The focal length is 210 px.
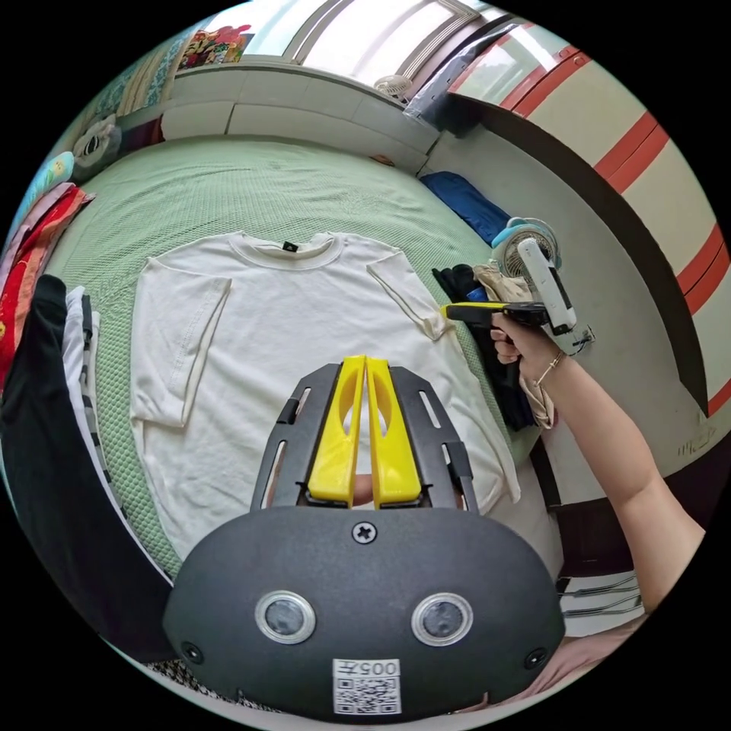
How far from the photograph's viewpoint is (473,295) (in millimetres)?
439

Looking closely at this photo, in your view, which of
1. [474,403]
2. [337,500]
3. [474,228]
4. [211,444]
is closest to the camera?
[337,500]

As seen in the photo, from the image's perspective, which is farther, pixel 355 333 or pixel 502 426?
pixel 502 426

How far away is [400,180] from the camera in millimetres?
1014

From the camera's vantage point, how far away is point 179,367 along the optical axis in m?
0.196

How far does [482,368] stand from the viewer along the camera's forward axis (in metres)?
0.451

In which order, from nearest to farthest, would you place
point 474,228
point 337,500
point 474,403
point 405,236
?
point 337,500, point 474,403, point 405,236, point 474,228

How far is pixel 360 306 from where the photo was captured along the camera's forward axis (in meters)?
0.370

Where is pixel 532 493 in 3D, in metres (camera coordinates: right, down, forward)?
(1.314, 0.987, 1.250)

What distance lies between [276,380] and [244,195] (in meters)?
0.524

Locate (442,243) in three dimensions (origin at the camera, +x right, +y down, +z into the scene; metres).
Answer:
(0.268, -0.473, 0.685)

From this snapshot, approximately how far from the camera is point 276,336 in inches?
10.93

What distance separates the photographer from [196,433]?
0.185 meters

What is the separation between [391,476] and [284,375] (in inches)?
9.02

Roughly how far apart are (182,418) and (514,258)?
1.144m

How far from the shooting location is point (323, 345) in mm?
308

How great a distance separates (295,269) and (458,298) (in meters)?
0.381

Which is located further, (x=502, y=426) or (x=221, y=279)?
(x=502, y=426)

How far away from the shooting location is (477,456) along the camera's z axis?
1.112 ft

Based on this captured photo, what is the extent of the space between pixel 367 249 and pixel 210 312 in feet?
1.150

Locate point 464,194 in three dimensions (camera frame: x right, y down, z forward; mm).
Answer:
(656, -1216, 1086)

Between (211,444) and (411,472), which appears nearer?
(411,472)

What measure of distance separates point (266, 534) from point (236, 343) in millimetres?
262
